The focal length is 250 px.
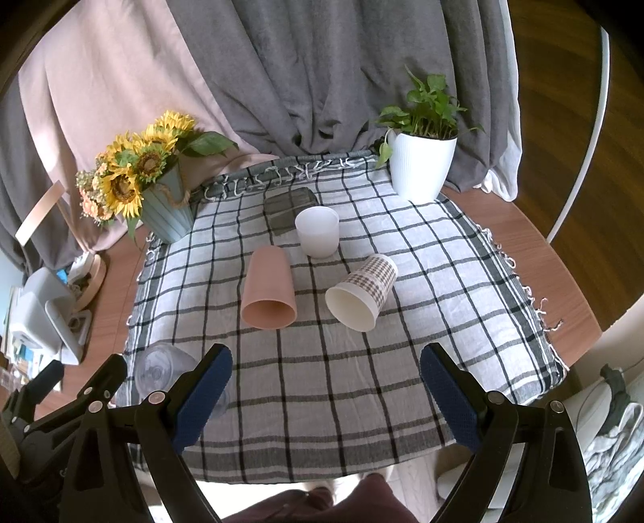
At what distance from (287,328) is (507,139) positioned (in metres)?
0.600

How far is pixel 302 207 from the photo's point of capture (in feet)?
1.446

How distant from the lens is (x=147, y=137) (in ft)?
1.048

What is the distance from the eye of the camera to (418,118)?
374 mm

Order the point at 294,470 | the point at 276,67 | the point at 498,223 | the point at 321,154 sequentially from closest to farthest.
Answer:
1. the point at 294,470
2. the point at 276,67
3. the point at 498,223
4. the point at 321,154

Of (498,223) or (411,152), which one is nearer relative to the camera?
(411,152)

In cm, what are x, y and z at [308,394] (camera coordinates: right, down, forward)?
(-2.2, 14.3, 27.8)

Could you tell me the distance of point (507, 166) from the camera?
1.429 feet

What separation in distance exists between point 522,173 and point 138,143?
80.9cm

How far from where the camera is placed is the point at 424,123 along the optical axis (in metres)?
0.390

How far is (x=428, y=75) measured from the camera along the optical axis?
0.350 metres

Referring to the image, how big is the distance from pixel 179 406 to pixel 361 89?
1.895ft

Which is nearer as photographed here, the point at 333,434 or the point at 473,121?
the point at 333,434

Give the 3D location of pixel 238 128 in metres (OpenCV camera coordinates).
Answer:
(-0.221, -0.371, 0.516)

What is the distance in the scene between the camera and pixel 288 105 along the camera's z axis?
44.0cm

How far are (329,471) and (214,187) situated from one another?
619 millimetres

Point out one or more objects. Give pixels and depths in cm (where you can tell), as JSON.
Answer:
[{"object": "potted plant", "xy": [421, 165], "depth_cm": 40.4}, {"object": "pink cup", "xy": [269, 288], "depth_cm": 30.1}, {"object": "dark wire basket", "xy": [289, 209]}, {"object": "white cup", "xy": [317, 230], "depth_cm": 36.4}, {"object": "patterned paper cup", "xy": [362, 292], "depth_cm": 28.4}]

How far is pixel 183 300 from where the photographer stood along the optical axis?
378mm
